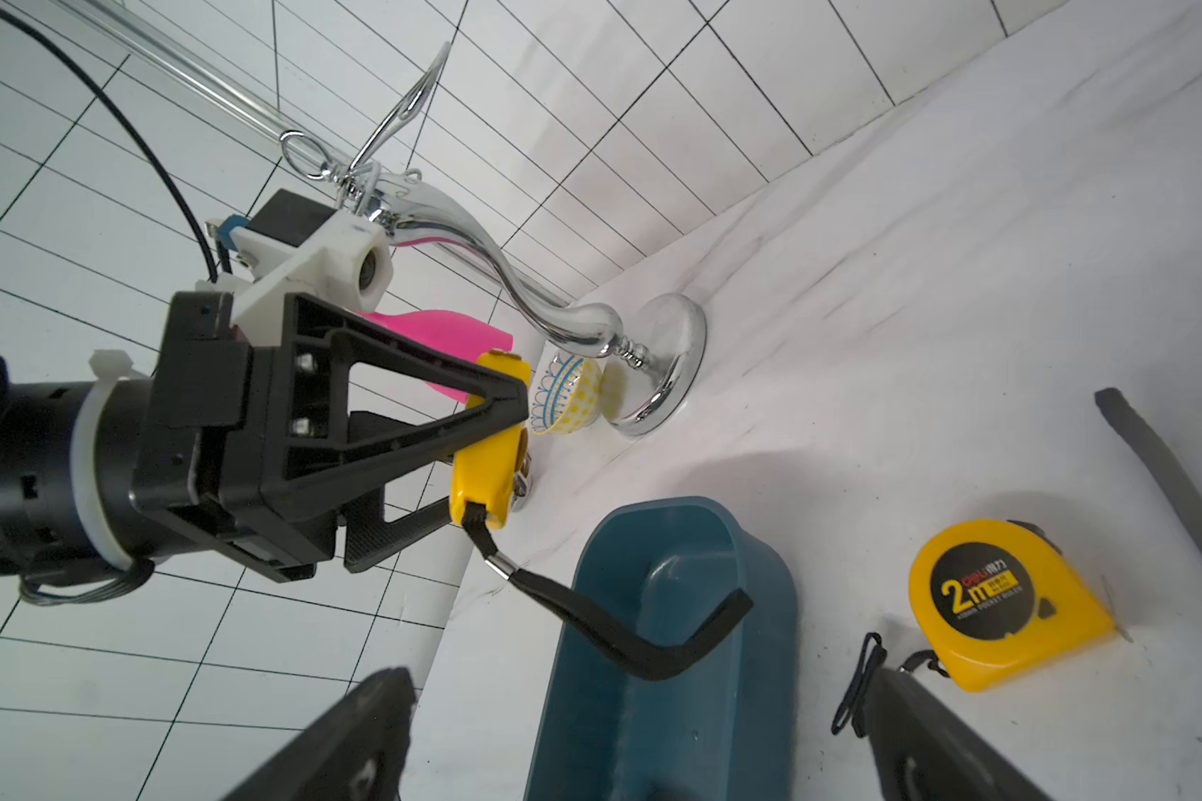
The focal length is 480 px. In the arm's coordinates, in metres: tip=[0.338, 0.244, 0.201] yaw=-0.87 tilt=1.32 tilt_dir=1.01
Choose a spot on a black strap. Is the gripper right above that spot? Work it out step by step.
Black strap: pixel (1113, 402)
Where the gripper would land: (997, 785)
Gap right in the picture ≈ 0.099 m
Gap up in the picture ≈ 0.110 m
Picture right, in the arm's axes = (cos(yaw), sin(yaw)) = (cos(-0.87), sin(-0.87)) = (0.645, -0.764)
Picture up, in the arm's axes = (-sin(yaw), cos(yaw)) = (0.764, 0.645)
Move = gap right × picture right + gap up × picture up = 0.099 × (0.645, -0.764) + 0.110 × (0.764, 0.645) = (0.148, -0.005) m
Goal = tip + move = (0.338, 0.244) + (0.148, -0.005) = (0.486, 0.239) m
Length of the move = √(0.148² + (-0.005)²) = 0.148 m
Lined up (within 0.02 m)? 0.148 ≥ 0.02, so no
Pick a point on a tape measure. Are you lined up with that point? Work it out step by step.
Tape measure: pixel (1005, 606)
Where the gripper would land: (997, 785)
Gap right in the picture ≈ 0.034 m
Gap up in the picture ≈ 0.048 m
Picture right, in the arm's axes = (cos(yaw), sin(yaw)) = (cos(-0.87), sin(-0.87)) = (0.645, -0.764)
Picture up, in the arm's axes = (-sin(yaw), cos(yaw)) = (0.764, 0.645)
Move = gap right × picture right + gap up × picture up = 0.034 × (0.645, -0.764) + 0.048 × (0.764, 0.645) = (0.059, 0.005) m
Goal = tip + move = (0.338, 0.244) + (0.059, 0.005) = (0.397, 0.249) m
Length of the move = √(0.059² + 0.005²) = 0.059 m
Lined up (within 0.02 m)? 0.059 ≥ 0.02, so no
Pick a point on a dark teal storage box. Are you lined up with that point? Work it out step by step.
Dark teal storage box: pixel (683, 745)
Where the gripper would land: (997, 785)
Gap right in the picture ≈ -0.169 m
Gap up in the picture ≈ 0.031 m
Picture right, in the arm's axes = (cos(yaw), sin(yaw)) = (cos(-0.87), sin(-0.87)) = (0.645, -0.764)
Picture up, in the arm's axes = (-sin(yaw), cos(yaw)) = (0.764, 0.645)
Move = gap right × picture right + gap up × picture up = -0.169 × (0.645, -0.764) + 0.031 × (0.764, 0.645) = (-0.085, 0.149) m
Goal = tip + move = (0.338, 0.244) + (-0.085, 0.149) = (0.253, 0.393) m
Length of the move = √((-0.085)² + 0.149²) = 0.172 m
Lined up (within 0.02 m)? 0.172 ≥ 0.02, so no
